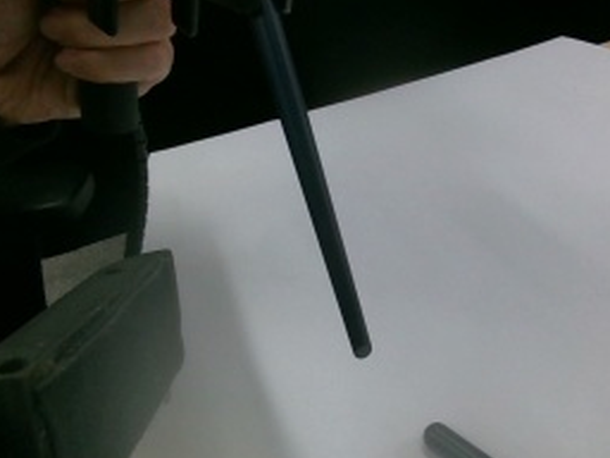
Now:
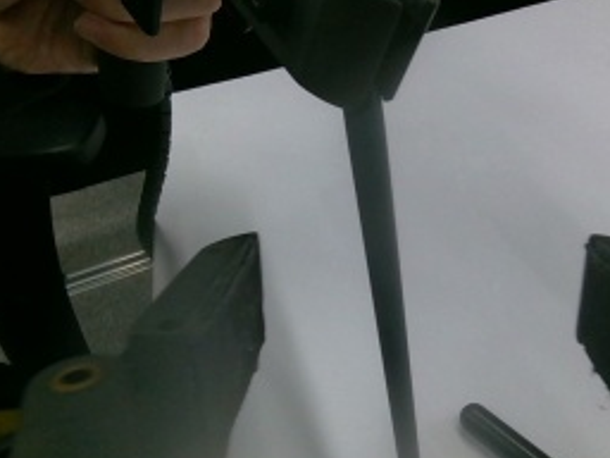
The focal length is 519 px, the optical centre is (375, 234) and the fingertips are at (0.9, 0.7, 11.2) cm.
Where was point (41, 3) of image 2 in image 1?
[32, 58]
